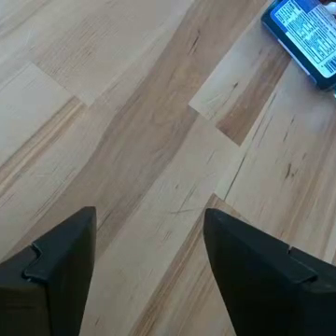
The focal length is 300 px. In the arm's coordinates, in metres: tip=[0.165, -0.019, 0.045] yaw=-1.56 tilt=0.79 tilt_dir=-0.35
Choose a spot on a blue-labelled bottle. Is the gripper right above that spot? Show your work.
Blue-labelled bottle: pixel (318, 39)
Spot straight below the gripper: (115, 242)
Offset right in the image ≈ 0.138 m
Offset up in the image ≈ 0.144 m
Image right, in the arm's axes = (cos(yaw), sin(yaw)) = (cos(-1.56), sin(-1.56)) = (0.011, -1.000)
Image up, in the arm's axes = (-sin(yaw), cos(yaw)) = (1.000, 0.011)
Move = offset right · image right + offset up · image up = 0.138 · (0.011, -1.000) + 0.144 · (1.000, 0.011) = (0.146, -0.136) m
New position = tip + move = (0.165, -0.019) + (0.146, -0.136) = (0.311, -0.155) m
Distance to move = √(0.146² + (-0.136)²) = 0.200 m
Lined up (within 0.02 m)? 0.200 ≥ 0.02, so no
